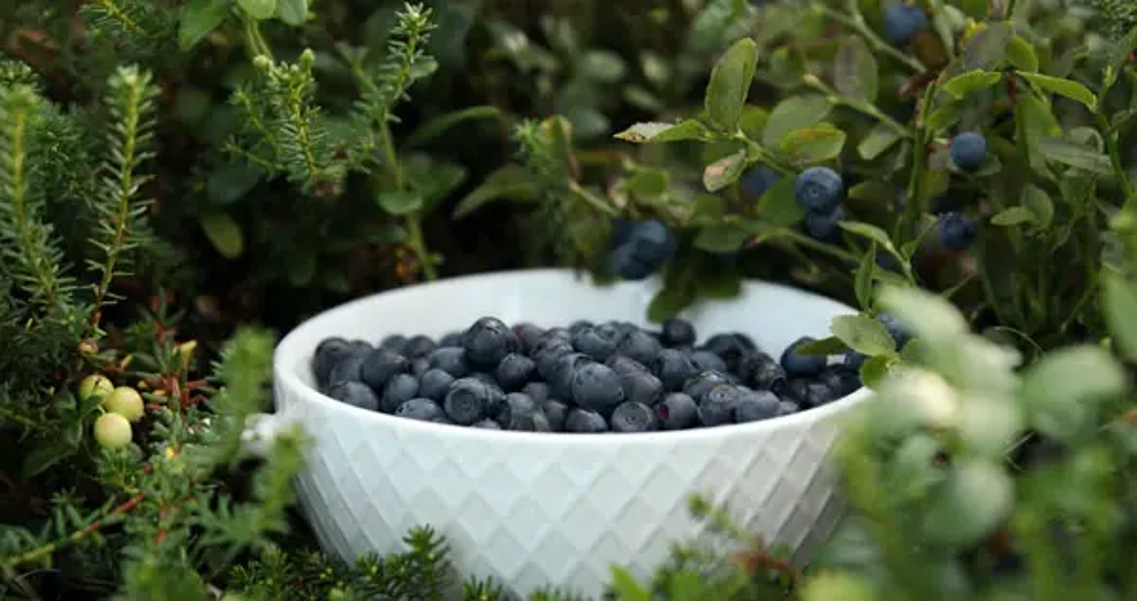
The pile of blueberries lies at roughly 35.8 cm from the camera.
Seen from the camera, point (812, 491) lies at a depth of 34.2 cm.
Looking through the camera, point (806, 309) is about 40.7 cm away.
As far as I can tell, point (226, 173) is 41.2 cm from the camera.
From where the picture was taken, point (67, 167) is about 36.9 cm away.
